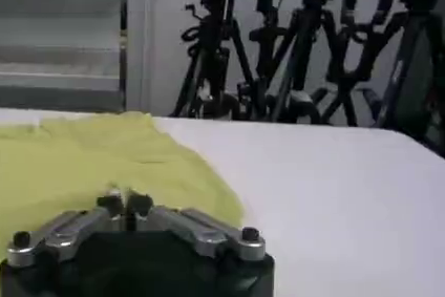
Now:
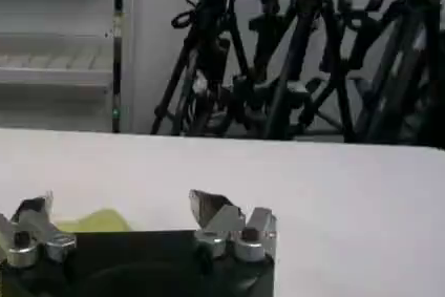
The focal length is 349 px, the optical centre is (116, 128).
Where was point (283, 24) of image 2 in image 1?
[287, 36]
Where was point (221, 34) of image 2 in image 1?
[221, 43]
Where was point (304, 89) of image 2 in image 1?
[310, 99]
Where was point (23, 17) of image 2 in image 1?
[49, 31]
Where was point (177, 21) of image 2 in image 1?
[187, 35]
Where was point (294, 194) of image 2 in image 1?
[239, 157]
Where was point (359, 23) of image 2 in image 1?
[365, 36]
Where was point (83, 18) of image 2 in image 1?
[102, 32]
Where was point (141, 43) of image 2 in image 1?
[156, 56]
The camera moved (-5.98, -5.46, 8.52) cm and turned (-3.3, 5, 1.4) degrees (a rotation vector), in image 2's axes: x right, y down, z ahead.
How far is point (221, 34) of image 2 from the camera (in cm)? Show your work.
Same point in image 1: (221, 43)
Lens distortion: small
Corrected for the turn = (221, 43) rotated by (3.3, -5, -1.4) degrees = (188, 21)
Disparity in x = 188 − 221 = -33 px
Pixels from centre = 188 − 116 = 72 px
Depth = (focal length × move right − pixels from centre × move ahead) ÷ disparity = (349 × (-5.98) − 72 × 8.52) ÷ (-33) = (-2087.02 − 613.44) ÷ (-33) = -2700.46 ÷ (-33) = 81.8 cm
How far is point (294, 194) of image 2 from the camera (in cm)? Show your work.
Same point in image 1: (239, 157)
Lens distortion: small
Corrected for the turn = (239, 157) rotated by (3.3, -5, -1.4) degrees = (206, 134)
Disparity in x = 206 − 294 = -88 px
Pixels from centre = 206 − 116 = 90 px
Depth = (focal length × move right − pixels from centre × move ahead) ÷ disparity = (349 × (-5.98) − 90 × 8.52) ÷ (-88) = (-2087.02 − 766.8) ÷ (-88) = -2853.82 ÷ (-88) = 32.4 cm
